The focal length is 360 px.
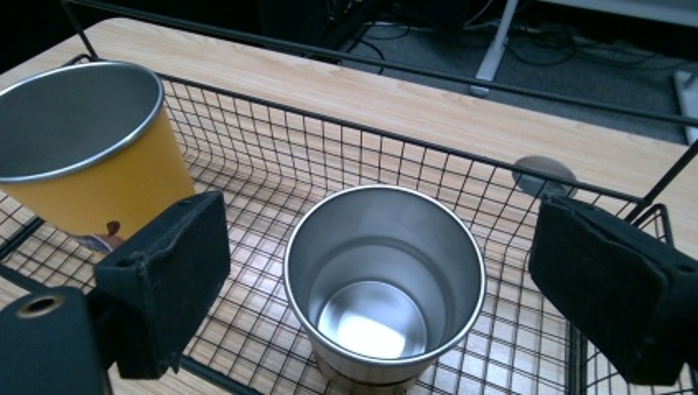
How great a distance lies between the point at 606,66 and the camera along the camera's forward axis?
4.910ft

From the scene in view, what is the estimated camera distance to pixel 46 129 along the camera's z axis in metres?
0.188

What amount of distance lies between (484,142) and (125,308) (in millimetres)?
301

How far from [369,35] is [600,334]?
5.962 ft

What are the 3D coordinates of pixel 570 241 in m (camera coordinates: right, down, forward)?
(0.048, 0.009, 0.076)

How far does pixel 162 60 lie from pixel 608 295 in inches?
17.93

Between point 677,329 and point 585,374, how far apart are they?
16.7 cm

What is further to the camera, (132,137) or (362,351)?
(362,351)

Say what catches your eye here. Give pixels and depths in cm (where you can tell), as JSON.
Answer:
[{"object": "steel cup", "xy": [384, 283], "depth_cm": 22.0}, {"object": "round grey disc", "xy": [545, 165]}, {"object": "yellow cup", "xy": [88, 157]}]

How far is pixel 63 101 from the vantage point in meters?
0.189

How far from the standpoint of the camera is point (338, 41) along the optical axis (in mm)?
1529

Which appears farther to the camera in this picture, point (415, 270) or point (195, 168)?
point (195, 168)

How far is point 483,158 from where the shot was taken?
19.3 cm

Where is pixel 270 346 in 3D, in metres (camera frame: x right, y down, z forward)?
(-0.044, 0.085, 0.203)

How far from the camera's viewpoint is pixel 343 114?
0.336m

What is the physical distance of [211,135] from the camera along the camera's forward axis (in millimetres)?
319

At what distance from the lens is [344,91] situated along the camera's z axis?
1.175 feet

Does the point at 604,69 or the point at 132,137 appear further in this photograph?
the point at 604,69
